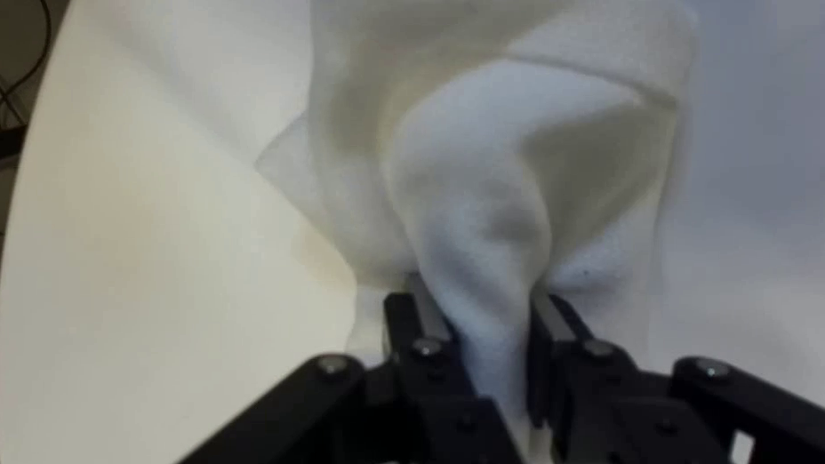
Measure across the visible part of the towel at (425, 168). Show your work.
Real size ≈ 10.5 cm
Opposite edges: (270, 143), (657, 207)
Size in the image = √((657 - 270)² + (207 - 143)²) = 392 px
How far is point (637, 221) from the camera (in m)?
0.154
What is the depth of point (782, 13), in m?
0.147
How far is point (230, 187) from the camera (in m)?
0.205
